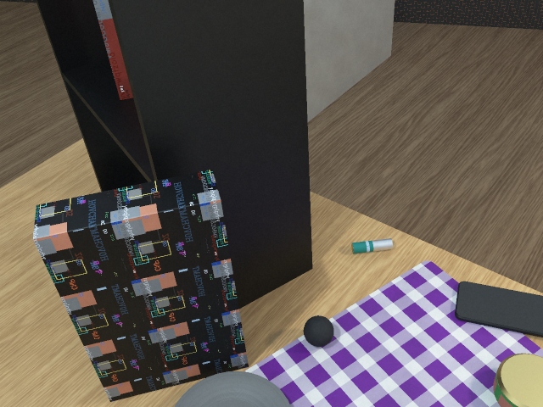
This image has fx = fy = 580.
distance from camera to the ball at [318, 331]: 799 mm
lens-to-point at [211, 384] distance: 777 mm
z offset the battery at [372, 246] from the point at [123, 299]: 281 mm
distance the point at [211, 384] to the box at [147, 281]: 202 mm
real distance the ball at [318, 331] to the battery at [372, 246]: 208 mm
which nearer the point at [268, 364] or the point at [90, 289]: The point at [90, 289]
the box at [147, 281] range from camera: 659 mm
